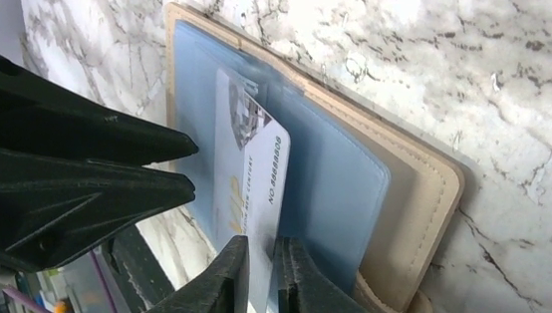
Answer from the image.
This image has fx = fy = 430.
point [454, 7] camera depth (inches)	3.9
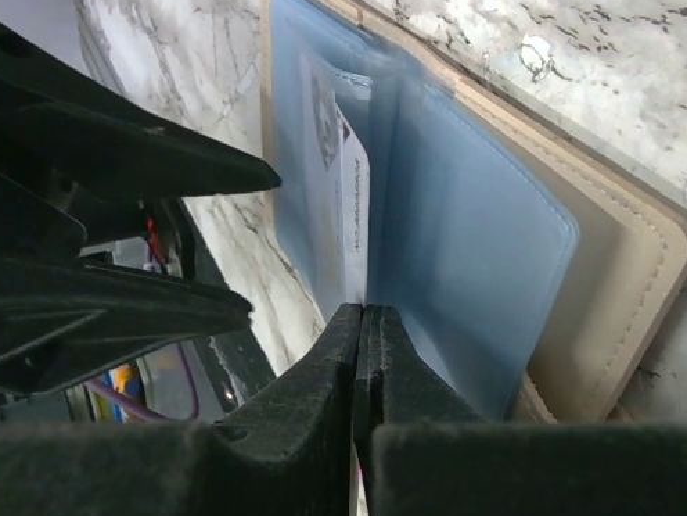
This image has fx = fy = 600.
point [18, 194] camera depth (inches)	7.7
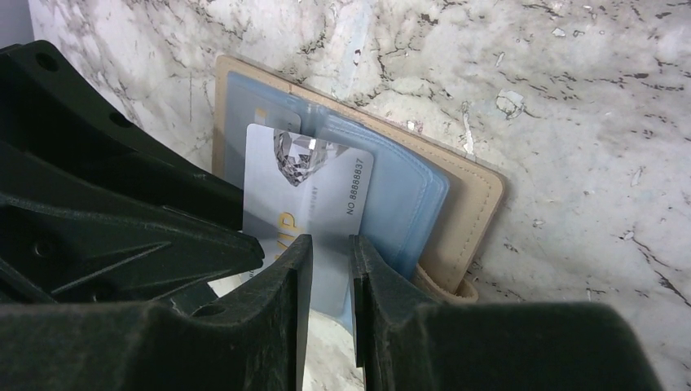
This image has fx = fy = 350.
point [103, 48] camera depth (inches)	12.2
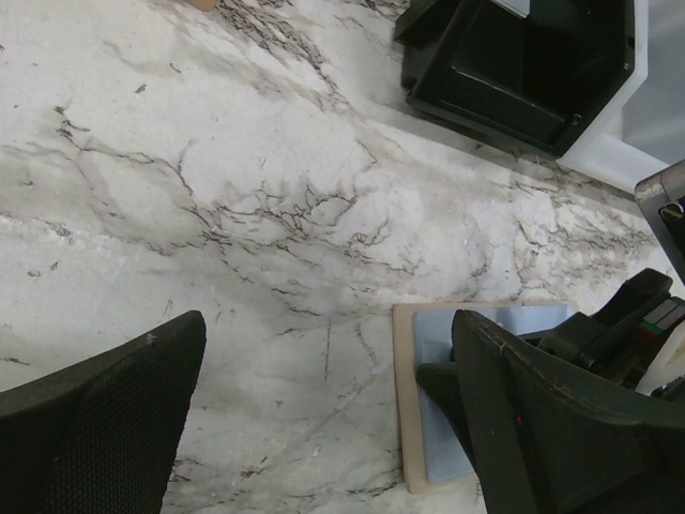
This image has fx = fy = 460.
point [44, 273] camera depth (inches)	7.6
